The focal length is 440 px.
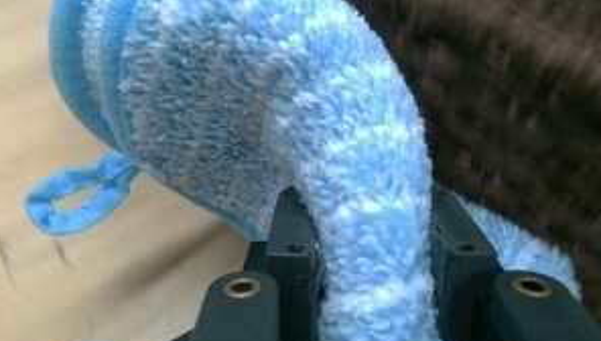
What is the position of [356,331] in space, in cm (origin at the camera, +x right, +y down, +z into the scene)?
(1.0, 2.8, 7.5)

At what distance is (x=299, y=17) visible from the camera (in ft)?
0.276

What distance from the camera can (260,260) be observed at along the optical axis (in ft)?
0.293

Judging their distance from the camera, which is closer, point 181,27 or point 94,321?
point 181,27

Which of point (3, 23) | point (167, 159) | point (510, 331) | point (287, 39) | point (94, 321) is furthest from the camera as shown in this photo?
point (3, 23)

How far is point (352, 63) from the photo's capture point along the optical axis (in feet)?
0.279

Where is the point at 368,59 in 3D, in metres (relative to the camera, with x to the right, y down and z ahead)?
(0.013, -0.021, 0.086)

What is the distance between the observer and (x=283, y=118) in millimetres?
87

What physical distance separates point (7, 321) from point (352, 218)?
16.6 cm

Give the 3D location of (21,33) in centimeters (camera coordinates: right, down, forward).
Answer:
(-16.9, -8.3, 27.7)

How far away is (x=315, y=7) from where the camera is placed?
8.5cm

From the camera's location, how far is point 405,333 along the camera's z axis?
0.075 meters

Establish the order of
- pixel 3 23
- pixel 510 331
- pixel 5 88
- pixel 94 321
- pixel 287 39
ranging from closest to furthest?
pixel 510 331
pixel 287 39
pixel 94 321
pixel 5 88
pixel 3 23

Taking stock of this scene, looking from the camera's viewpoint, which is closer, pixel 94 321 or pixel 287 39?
pixel 287 39

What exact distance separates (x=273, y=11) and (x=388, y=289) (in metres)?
0.056

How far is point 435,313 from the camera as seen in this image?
0.080 m

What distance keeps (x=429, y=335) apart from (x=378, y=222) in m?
0.022

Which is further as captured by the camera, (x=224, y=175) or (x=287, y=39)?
(x=224, y=175)

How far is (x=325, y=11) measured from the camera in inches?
3.37

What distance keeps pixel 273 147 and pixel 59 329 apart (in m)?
0.137

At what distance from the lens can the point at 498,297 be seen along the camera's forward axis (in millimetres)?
68

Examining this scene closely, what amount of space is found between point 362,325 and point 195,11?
6.6 cm

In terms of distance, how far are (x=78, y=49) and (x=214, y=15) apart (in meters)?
0.035
